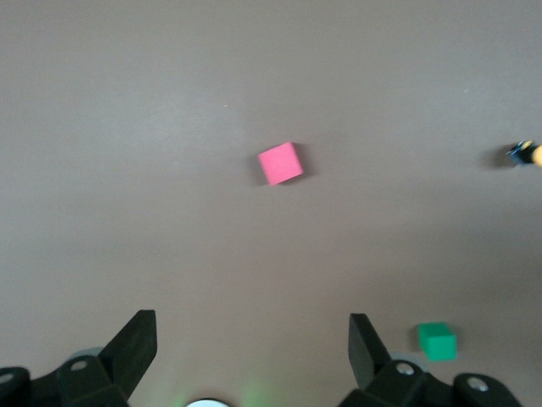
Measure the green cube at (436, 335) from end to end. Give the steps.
Physical size ≈ 6.6 cm
Opposite edges: (436, 323), (438, 359)
Apparent size = √((438 − 436)² + (359 − 323)²) = 36 px
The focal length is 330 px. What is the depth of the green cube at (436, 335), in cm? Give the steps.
Distance = focal length × physical size / apparent size = 330 × 6.6 / 36 = 60.5 cm
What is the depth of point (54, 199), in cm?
68.8
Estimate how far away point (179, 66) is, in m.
0.615
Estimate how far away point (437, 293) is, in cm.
64.2
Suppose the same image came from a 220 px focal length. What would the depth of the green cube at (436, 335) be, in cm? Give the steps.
Distance = focal length × physical size / apparent size = 220 × 6.6 / 36 = 40.3 cm
